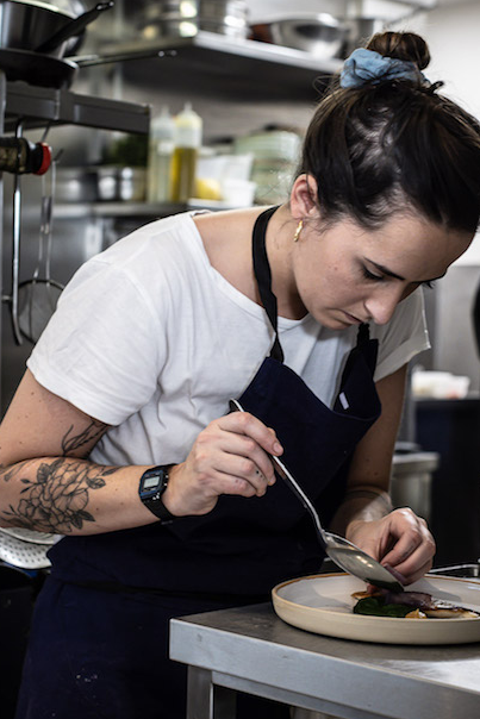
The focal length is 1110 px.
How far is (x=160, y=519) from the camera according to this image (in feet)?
4.44

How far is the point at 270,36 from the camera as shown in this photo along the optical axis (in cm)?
359

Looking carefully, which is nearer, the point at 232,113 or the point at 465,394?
the point at 232,113

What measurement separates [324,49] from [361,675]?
291 cm

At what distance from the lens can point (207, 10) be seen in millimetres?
3348

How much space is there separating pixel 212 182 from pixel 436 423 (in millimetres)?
1764

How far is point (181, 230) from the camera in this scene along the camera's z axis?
1.48 meters

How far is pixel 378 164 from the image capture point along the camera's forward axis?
1.29 m

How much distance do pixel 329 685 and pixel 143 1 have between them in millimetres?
2785

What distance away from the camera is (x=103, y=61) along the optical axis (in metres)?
2.32

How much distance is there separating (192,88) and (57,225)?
0.80 meters

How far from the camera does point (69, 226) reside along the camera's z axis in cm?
330

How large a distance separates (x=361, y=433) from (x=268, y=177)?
2265 mm

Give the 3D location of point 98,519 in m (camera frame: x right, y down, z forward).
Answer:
(-0.18, 0.20, 1.41)

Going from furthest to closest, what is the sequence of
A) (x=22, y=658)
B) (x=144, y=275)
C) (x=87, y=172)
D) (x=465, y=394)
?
(x=465, y=394) > (x=87, y=172) > (x=22, y=658) > (x=144, y=275)

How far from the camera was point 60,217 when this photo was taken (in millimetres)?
3275

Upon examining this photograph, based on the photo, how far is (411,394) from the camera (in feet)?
13.2

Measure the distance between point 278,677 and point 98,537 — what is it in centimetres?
50

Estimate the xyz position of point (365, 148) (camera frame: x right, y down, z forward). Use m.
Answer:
(0.15, -0.25, 1.31)

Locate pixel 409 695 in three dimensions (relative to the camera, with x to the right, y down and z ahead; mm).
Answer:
(152, 302, 994)

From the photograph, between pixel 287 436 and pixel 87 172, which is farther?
pixel 87 172

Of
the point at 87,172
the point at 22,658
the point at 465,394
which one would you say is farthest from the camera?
the point at 465,394
